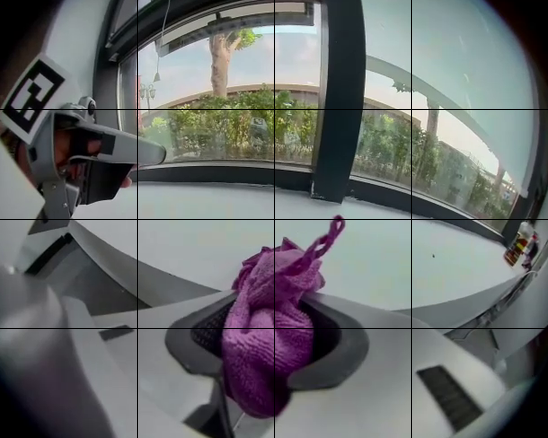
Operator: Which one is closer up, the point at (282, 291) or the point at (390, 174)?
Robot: The point at (282, 291).
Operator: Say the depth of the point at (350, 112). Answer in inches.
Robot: Around 8 inches.
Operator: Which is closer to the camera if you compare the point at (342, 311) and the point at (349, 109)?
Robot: The point at (342, 311).
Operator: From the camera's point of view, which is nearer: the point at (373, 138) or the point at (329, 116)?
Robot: The point at (329, 116).
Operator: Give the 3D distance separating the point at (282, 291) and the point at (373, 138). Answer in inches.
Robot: Around 18 inches.
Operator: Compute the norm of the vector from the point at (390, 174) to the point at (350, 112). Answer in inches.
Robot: Around 11 inches.
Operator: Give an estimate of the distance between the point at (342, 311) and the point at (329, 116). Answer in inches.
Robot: Around 12 inches.
